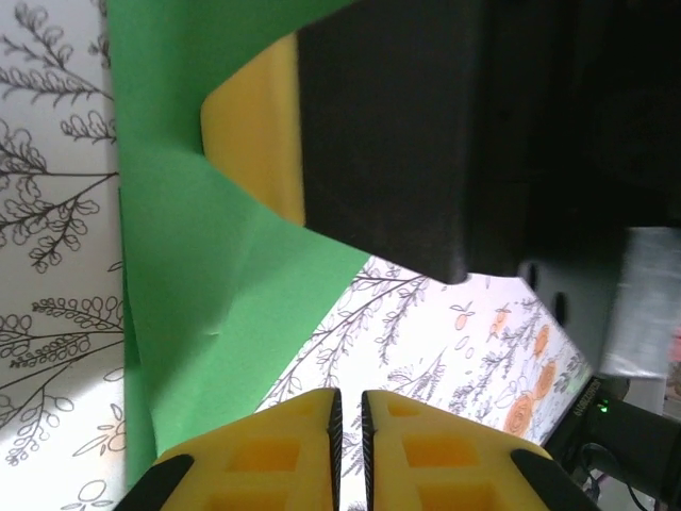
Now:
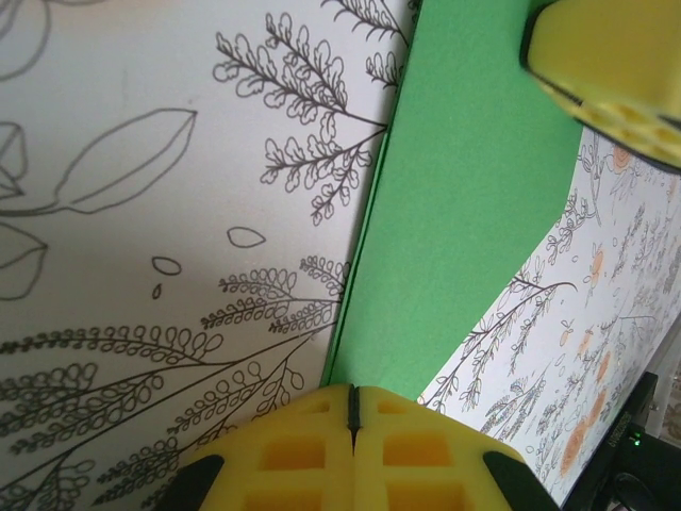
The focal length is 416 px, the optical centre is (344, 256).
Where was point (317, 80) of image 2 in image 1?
[1, 154]
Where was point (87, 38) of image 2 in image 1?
out of view
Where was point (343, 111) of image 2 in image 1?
[43, 172]
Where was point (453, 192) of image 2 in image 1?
[226, 215]
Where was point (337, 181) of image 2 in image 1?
[57, 232]
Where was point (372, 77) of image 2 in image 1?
[74, 137]
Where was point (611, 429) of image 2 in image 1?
[578, 398]
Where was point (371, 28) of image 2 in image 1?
[57, 95]
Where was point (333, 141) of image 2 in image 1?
[39, 199]
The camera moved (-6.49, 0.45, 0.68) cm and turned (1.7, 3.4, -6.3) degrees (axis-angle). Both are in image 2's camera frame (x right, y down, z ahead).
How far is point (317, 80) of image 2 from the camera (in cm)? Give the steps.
Match in image 1: (1, 154)
Lens distortion: small
With the camera's turn undone = (1, 154) rotated by (-1.7, -3.4, 6.3) degrees = (-26, 122)
Disparity in x = -26 - 317 = -343 px
Pixels from centre = -26 - 344 = -370 px
Depth = (focal length × move right - pixels from centre × move ahead) / disparity = (416 × (-6.49) - (-370) × 0.68) / (-343) = (-2699.84 - (-251.6)) / (-343) = -2448.24 / (-343) = 7.1 cm
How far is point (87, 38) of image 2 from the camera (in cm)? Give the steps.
Match in image 1: out of view, so can't triangulate
Depth by eye ≈ 4.7 cm
